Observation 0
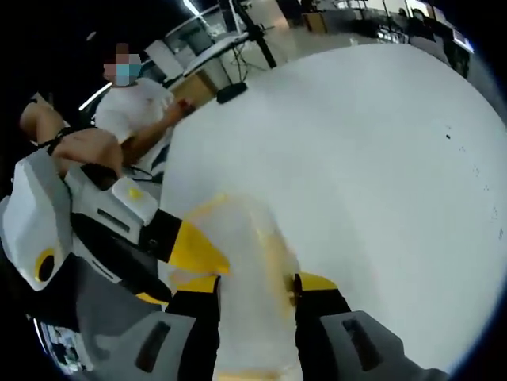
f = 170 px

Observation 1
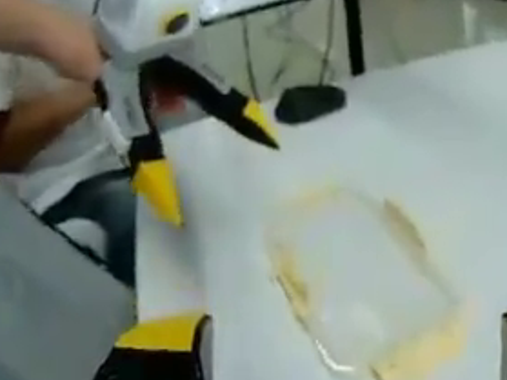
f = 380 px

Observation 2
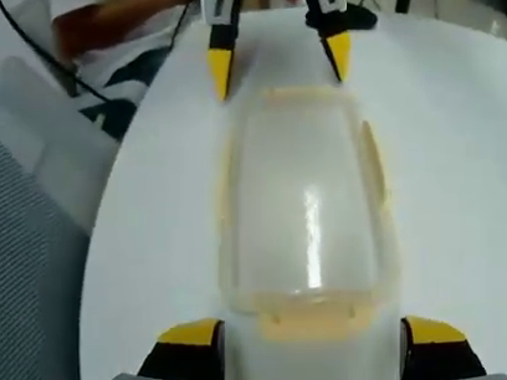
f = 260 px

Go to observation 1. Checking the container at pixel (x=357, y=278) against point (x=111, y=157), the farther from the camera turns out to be point (x=111, y=157).
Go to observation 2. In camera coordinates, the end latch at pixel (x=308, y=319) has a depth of 138 mm.
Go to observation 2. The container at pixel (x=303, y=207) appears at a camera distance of 175 mm.
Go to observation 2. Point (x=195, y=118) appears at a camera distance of 241 mm.
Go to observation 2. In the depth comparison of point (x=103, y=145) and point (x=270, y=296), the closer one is point (x=270, y=296).
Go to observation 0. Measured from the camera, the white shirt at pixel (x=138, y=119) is 597 mm away.
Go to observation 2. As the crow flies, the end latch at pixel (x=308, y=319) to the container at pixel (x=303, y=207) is 74 mm.
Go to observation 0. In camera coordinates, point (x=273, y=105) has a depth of 329 mm.
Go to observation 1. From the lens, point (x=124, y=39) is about 264 mm away.
